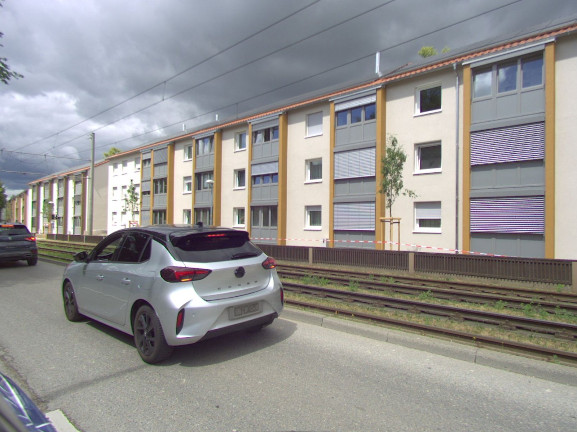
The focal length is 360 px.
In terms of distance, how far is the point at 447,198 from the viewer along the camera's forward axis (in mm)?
15485

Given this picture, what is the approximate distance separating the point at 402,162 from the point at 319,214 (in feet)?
25.5

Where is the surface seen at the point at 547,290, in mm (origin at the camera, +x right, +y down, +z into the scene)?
(6159, 1730, 8392)

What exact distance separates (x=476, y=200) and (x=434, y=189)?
1.97 metres

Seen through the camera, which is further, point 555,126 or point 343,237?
point 343,237

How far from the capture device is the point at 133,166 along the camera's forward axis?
36.8 metres

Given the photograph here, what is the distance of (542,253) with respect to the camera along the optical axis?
12769 millimetres

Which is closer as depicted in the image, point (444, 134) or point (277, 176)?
point (444, 134)

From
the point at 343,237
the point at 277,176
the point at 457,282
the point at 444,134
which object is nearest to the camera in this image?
the point at 457,282

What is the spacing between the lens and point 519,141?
13291 millimetres

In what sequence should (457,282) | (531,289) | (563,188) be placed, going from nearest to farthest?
(531,289), (457,282), (563,188)

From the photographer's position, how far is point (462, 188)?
1507 cm

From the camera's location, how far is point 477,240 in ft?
46.8

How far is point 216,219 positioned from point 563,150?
20.5 m

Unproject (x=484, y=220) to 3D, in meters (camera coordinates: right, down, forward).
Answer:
(7.78, 0.17, 14.01)

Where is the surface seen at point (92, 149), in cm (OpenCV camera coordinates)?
(-1878, -626, 3509)

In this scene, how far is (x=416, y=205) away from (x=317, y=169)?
6661 mm

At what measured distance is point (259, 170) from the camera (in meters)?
23.1

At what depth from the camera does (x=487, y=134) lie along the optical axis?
46.2ft

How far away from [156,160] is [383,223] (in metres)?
23.4

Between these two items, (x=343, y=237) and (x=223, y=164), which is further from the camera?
(x=223, y=164)

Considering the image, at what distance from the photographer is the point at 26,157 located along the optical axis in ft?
103

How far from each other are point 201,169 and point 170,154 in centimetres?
508
